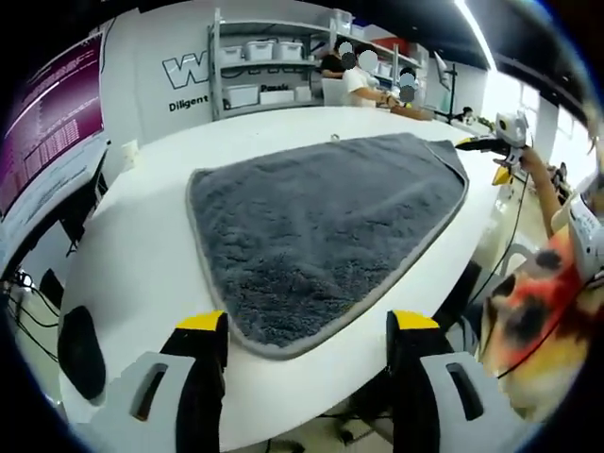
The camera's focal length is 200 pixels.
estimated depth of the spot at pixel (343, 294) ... 146 millimeters.
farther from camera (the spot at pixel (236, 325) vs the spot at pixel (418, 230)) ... The spot at pixel (418, 230).
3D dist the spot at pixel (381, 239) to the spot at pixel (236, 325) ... 155 millimeters.
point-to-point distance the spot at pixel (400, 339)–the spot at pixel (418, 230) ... 157 millimeters.
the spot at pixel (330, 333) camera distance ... 125 millimeters.
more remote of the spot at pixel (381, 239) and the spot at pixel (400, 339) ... The spot at pixel (381, 239).
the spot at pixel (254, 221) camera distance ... 214 millimeters.
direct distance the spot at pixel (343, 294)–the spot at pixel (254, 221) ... 124 millimeters.
